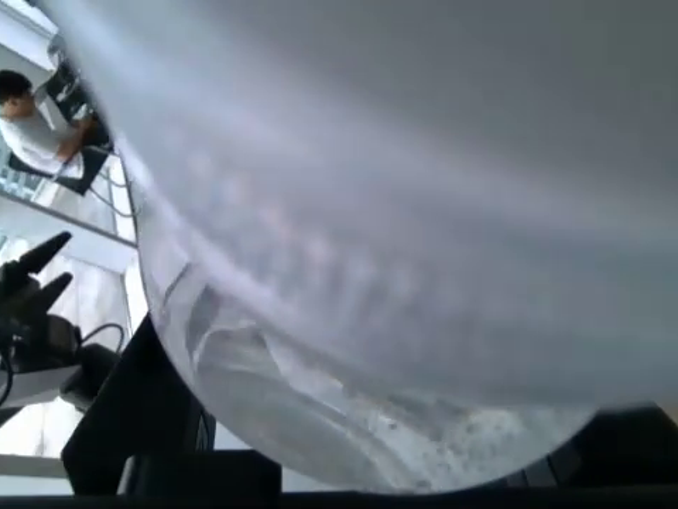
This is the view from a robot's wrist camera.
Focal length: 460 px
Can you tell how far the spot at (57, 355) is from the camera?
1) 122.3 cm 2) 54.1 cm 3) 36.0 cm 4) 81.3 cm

2

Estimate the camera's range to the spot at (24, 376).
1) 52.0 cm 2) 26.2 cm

1

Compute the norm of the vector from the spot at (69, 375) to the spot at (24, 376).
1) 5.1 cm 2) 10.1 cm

1

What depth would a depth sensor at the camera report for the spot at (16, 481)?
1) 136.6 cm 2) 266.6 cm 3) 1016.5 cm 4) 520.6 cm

1

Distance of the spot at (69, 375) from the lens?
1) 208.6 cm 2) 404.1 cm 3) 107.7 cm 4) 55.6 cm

4

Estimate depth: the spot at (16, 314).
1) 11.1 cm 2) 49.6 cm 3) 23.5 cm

2

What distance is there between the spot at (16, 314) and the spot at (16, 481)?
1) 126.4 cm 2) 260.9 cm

1

